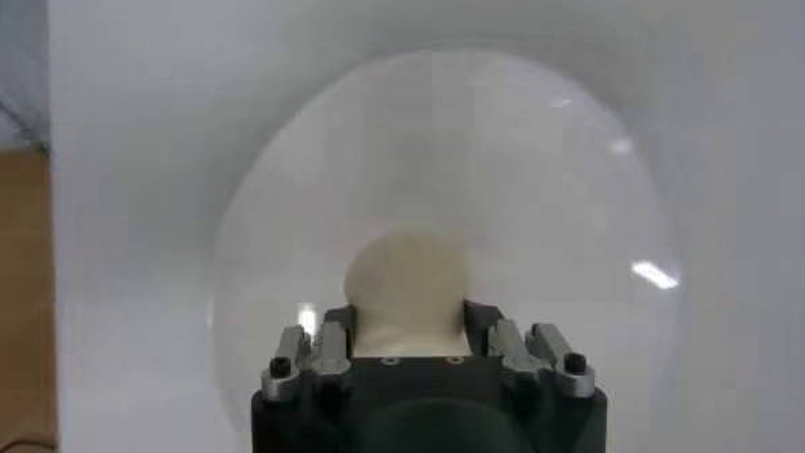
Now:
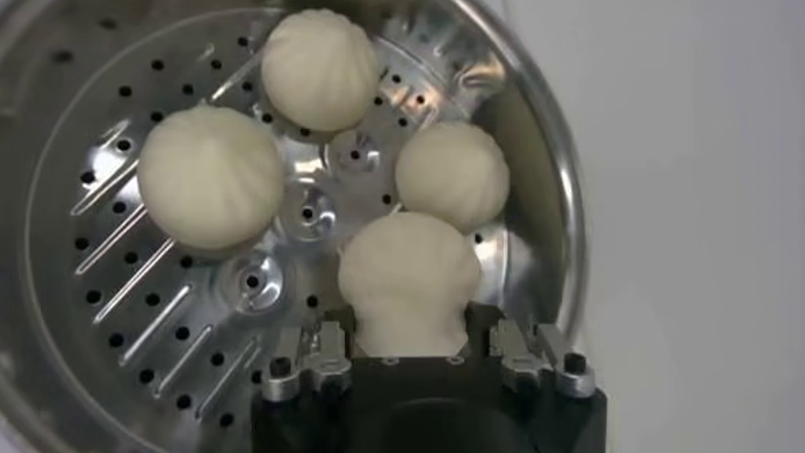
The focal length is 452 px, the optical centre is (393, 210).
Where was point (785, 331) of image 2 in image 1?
out of view
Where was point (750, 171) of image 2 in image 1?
out of view
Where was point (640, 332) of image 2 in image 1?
out of view
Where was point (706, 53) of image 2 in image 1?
out of view
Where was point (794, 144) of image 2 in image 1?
out of view
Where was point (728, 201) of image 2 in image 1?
out of view
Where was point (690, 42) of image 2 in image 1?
out of view
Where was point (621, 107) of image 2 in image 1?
out of view
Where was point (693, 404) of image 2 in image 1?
out of view
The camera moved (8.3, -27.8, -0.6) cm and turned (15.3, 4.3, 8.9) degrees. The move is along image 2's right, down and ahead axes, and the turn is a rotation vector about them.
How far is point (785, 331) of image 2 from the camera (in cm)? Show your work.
Same point in image 1: out of view, so can't triangulate
Estimated depth ≈ 32.7 cm
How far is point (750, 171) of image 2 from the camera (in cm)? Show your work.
Same point in image 1: out of view, so can't triangulate
Estimated depth ≈ 35.5 cm
